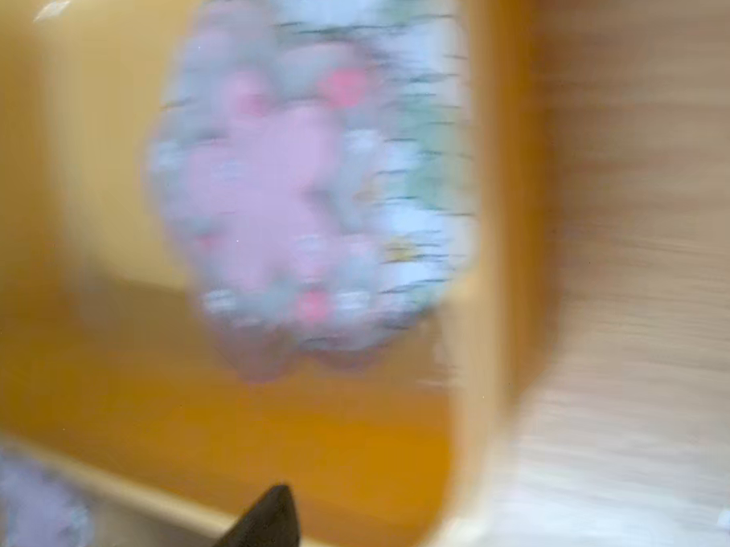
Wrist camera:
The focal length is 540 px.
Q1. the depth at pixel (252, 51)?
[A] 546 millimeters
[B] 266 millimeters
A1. [B]

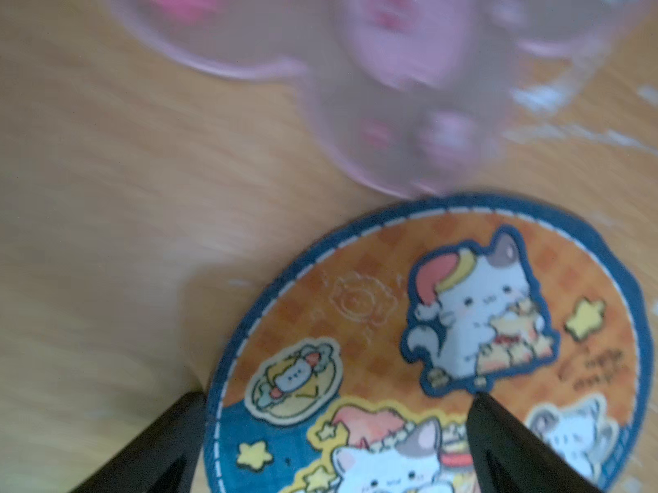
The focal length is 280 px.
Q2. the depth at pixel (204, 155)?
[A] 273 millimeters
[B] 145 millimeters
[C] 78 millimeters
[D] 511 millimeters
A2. [C]

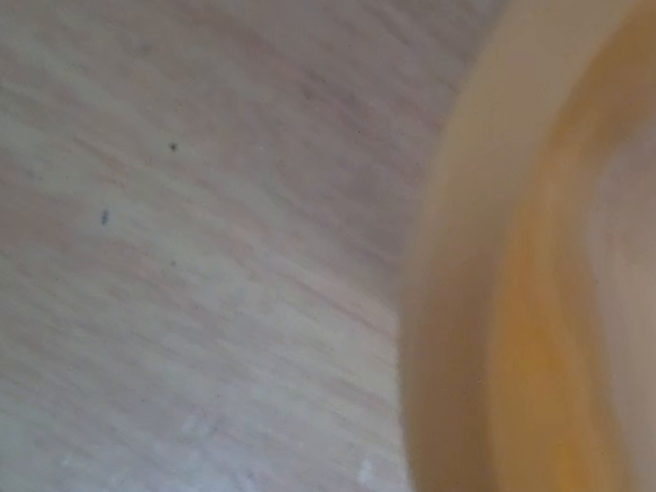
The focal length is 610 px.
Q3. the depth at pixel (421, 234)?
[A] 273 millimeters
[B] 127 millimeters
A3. [B]

